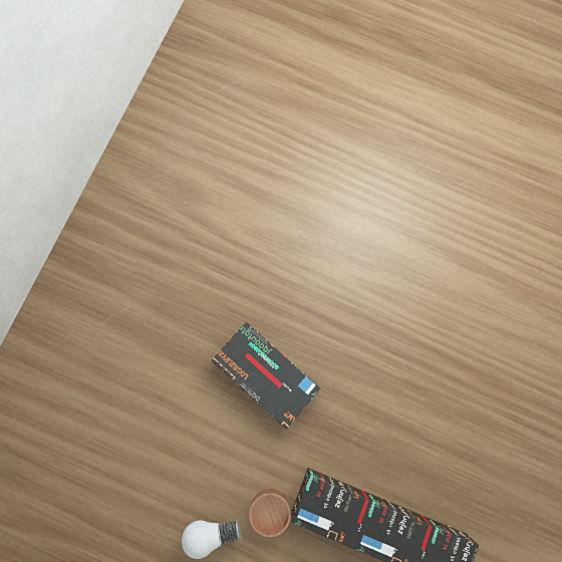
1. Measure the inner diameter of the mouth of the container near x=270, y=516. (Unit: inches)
1.3 in.
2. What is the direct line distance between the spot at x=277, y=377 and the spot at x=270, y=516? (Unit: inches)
4.9 in.
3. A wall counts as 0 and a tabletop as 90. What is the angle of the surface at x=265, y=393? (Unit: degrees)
90°.
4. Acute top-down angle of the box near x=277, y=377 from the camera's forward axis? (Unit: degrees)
51°.
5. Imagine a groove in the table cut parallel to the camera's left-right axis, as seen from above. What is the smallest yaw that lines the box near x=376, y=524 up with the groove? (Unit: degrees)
22°.
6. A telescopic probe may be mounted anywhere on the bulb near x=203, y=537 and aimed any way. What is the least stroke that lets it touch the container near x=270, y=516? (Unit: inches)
0.4 in.
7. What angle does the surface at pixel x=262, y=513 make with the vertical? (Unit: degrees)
90°.
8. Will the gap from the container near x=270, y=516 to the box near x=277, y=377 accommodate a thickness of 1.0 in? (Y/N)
Y.
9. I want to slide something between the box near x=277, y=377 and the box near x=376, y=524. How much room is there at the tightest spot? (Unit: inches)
1.6 in.
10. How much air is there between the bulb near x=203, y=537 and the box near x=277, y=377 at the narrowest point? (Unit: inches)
3.5 in.
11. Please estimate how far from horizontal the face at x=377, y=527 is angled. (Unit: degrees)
0°.
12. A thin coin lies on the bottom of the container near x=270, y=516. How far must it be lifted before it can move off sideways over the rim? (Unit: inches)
0.5 in.
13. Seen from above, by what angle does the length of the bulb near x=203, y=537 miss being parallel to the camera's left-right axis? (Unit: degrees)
13°.
